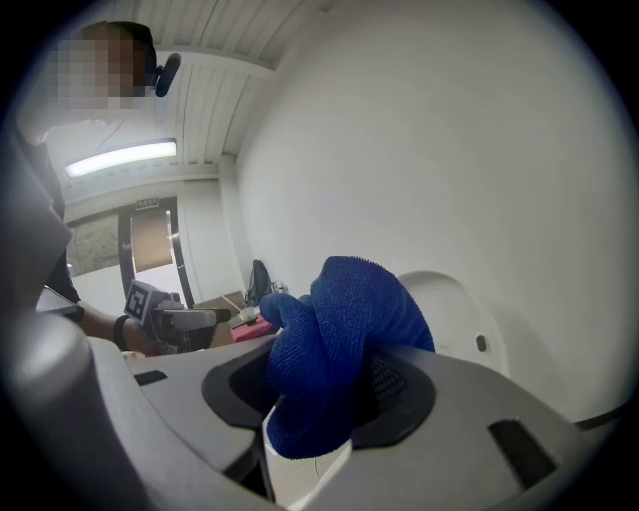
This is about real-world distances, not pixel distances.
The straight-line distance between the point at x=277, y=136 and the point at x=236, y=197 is 38.6 inches.
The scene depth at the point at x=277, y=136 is 33.0 inches.
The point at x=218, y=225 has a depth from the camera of 62.4 inches.
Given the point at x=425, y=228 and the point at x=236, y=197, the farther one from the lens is the point at x=236, y=197.
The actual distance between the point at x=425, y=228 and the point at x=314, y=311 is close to 15.5 inches.
